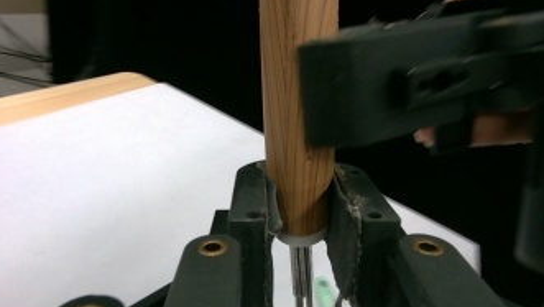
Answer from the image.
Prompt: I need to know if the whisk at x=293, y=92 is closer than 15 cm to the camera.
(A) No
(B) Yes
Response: B

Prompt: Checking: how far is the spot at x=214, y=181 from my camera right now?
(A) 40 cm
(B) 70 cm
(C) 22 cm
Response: A

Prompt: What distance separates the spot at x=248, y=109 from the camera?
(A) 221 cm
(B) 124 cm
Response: B

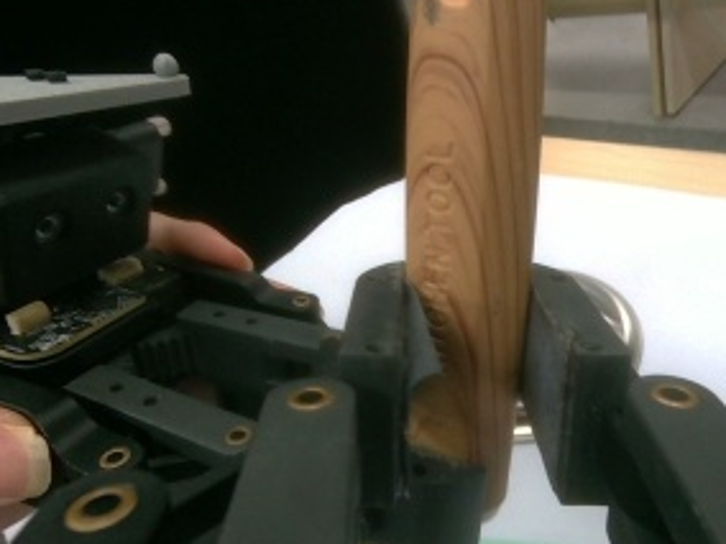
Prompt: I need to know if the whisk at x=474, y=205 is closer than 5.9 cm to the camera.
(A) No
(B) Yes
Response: A

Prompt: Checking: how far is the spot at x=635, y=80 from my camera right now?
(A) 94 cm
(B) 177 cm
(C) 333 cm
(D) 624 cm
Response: B

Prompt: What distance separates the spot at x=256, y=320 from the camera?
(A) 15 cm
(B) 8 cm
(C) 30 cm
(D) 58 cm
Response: A

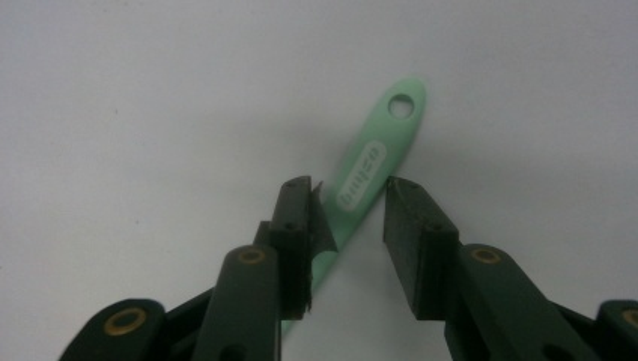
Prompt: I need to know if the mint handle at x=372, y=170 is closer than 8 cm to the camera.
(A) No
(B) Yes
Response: A

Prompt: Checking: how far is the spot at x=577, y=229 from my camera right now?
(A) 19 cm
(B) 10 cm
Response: B

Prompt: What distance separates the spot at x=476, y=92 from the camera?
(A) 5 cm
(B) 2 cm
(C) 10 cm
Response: C

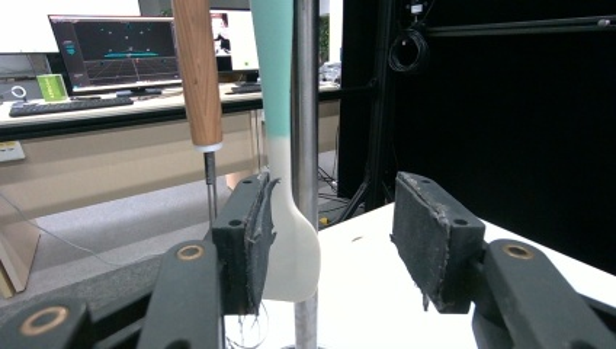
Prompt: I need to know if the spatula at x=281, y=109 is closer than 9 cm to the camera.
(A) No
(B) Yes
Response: A

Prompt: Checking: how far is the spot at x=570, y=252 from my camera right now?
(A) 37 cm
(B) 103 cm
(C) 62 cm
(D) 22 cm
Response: B

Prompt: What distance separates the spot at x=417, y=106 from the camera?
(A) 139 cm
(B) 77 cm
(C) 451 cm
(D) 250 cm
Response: A

